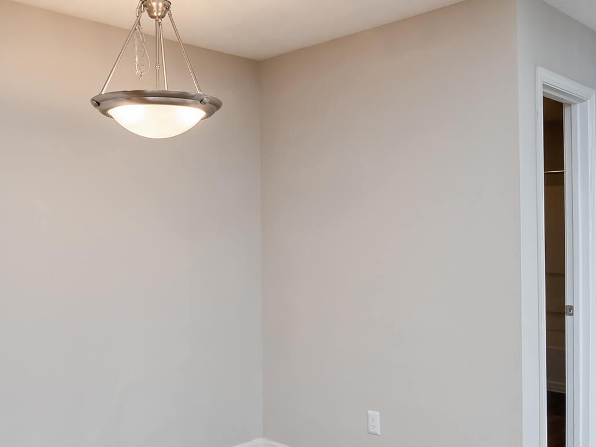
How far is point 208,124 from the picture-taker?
13.8ft

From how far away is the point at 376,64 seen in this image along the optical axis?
3.89 m

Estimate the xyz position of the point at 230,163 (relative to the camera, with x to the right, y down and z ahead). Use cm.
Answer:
(-45, -39, 435)

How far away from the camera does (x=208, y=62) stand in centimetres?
423

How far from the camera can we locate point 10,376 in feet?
10.4

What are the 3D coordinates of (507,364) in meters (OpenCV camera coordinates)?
(1.01, 0.69, 3.30)

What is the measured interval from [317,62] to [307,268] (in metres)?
1.30

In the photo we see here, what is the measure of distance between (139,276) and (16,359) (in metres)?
0.84

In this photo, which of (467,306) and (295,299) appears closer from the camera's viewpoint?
(467,306)

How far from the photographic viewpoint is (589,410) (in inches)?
157

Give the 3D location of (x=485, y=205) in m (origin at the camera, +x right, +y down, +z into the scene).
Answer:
(0.93, -0.09, 3.40)

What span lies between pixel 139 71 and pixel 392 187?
5.26 feet

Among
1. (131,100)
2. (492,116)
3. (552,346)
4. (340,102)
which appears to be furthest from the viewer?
(552,346)

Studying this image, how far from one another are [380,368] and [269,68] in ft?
6.90

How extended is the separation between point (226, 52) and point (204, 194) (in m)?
0.95

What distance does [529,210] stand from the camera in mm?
3340

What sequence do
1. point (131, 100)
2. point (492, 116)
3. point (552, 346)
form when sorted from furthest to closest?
point (552, 346) → point (492, 116) → point (131, 100)

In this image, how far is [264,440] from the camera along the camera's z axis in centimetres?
450

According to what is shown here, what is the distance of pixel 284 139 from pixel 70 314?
5.93 feet

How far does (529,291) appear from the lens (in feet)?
10.9

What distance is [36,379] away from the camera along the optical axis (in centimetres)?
327

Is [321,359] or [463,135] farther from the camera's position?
[321,359]

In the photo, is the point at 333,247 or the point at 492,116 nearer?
the point at 492,116
